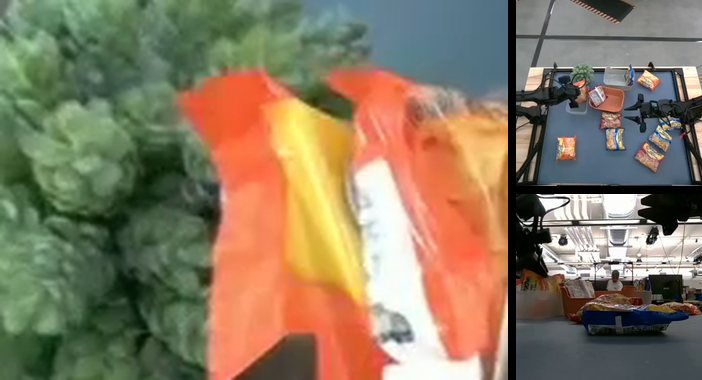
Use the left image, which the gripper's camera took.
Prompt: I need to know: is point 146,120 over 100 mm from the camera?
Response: yes

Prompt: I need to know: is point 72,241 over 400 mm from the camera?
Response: no

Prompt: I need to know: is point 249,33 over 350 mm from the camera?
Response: no

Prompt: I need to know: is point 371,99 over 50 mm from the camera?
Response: yes

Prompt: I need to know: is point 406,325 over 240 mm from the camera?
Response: no

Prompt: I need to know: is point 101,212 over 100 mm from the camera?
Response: yes

